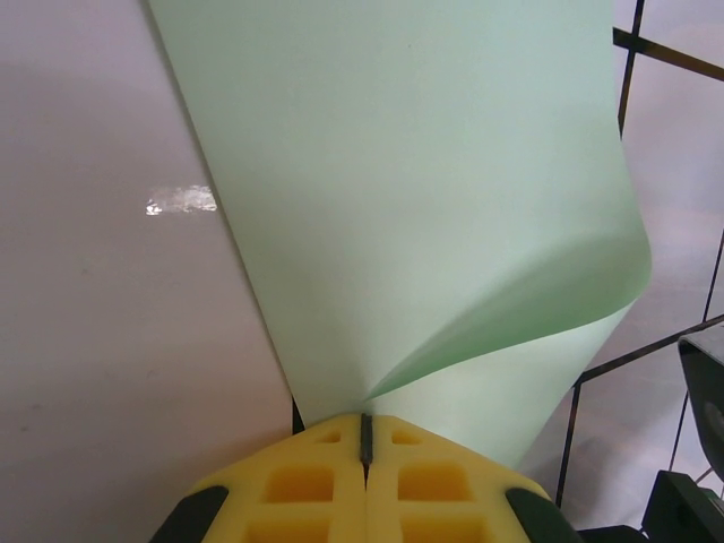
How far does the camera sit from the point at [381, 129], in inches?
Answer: That's 3.2 inches.
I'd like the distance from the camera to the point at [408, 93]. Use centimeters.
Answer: Somewhere near 8.4 centimeters.
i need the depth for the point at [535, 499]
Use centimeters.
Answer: About 6.1 centimeters.
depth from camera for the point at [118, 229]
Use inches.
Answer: Close to 2.4 inches.
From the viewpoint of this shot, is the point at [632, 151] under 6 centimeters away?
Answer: no
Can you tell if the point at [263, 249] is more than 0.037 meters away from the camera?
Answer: yes
